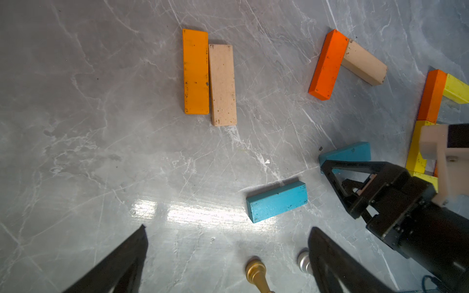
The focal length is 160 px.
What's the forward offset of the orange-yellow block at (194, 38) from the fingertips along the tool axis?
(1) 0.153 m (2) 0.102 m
(1)
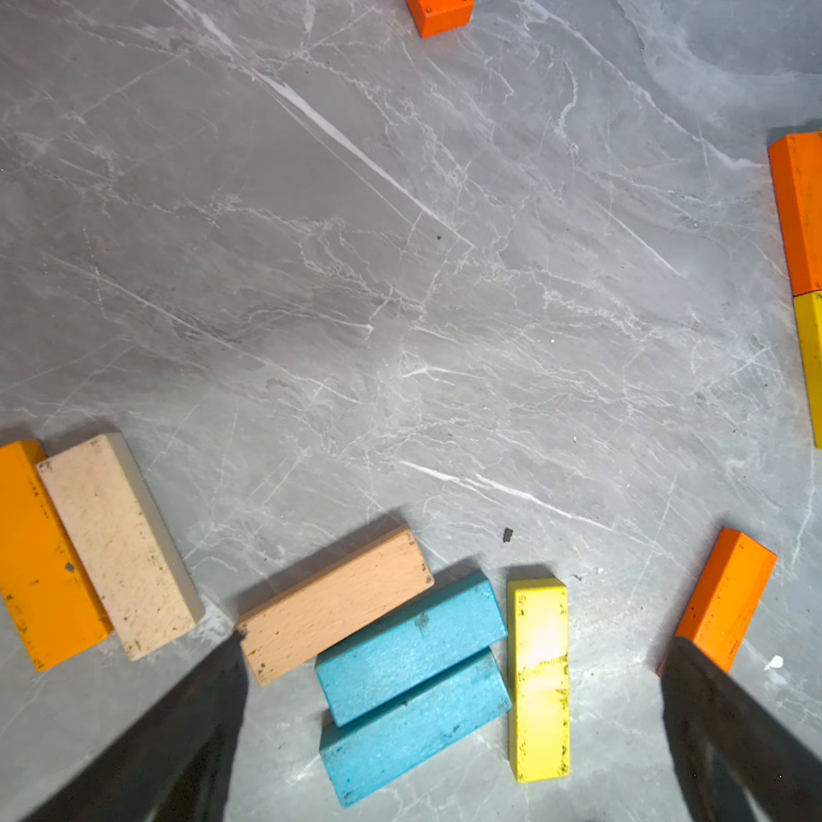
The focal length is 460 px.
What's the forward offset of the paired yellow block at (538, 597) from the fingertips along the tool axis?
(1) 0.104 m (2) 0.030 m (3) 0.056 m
(1)
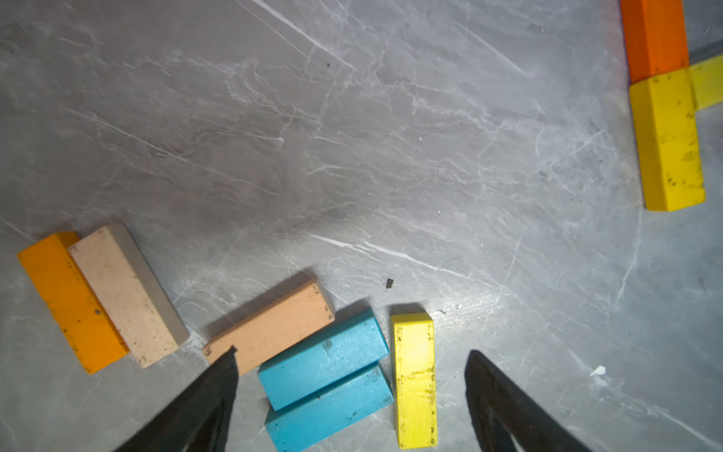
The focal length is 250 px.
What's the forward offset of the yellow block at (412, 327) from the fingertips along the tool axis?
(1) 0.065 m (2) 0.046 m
(1)
